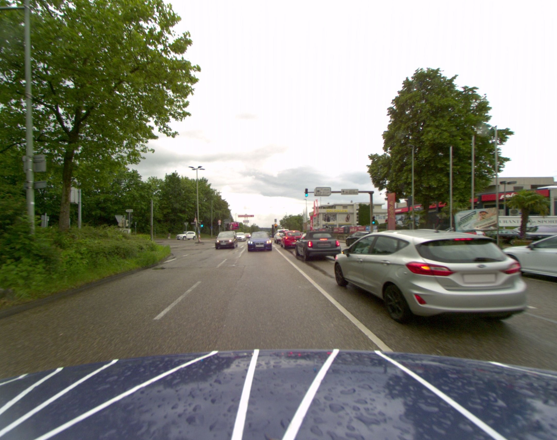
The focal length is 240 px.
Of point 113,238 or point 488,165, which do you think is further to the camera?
point 488,165

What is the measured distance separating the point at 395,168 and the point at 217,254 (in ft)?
70.5

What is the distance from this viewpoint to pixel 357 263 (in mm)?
5343

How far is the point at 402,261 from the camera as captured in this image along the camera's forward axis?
388cm

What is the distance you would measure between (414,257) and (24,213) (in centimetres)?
873

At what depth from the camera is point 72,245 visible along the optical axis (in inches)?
319

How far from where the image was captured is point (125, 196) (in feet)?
131

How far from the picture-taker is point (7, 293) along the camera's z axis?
469 centimetres

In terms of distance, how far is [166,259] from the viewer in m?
13.4

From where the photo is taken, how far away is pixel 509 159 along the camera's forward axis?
23.3 metres

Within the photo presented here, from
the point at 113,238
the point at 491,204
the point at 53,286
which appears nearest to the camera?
the point at 53,286

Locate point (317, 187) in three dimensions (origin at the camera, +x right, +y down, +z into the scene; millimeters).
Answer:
(3815, -3220, 24648)

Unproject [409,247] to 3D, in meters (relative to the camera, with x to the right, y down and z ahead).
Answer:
(2.06, 0.45, 3.98)

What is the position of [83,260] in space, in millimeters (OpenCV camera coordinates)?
(-6647, 1373, 7329)

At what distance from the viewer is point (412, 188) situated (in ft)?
83.6

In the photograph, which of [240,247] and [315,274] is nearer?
[315,274]

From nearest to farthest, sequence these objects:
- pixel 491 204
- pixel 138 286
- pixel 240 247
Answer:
1. pixel 138 286
2. pixel 240 247
3. pixel 491 204

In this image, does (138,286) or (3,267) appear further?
(138,286)

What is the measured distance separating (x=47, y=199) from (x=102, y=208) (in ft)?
35.2

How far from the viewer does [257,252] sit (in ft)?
56.0

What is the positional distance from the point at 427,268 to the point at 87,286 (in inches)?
338

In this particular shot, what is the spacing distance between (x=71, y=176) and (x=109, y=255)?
13.7 ft

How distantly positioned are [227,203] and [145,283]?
232 ft
